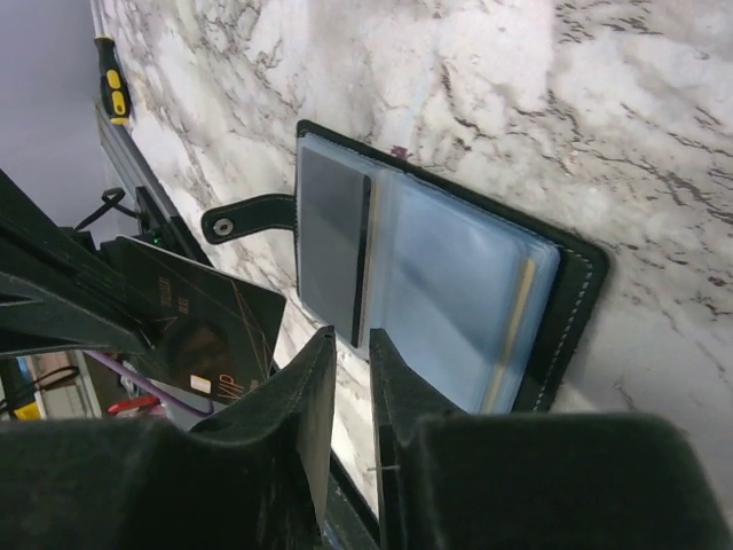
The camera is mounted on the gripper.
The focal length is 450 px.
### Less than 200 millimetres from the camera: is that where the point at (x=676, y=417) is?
yes

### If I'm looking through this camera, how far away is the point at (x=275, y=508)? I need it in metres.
0.059 metres

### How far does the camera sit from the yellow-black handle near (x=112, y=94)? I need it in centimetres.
45.7 centimetres

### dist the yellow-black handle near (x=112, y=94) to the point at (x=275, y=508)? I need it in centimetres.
52.0 centimetres

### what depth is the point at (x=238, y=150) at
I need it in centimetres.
28.9 centimetres

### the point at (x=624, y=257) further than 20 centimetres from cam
no

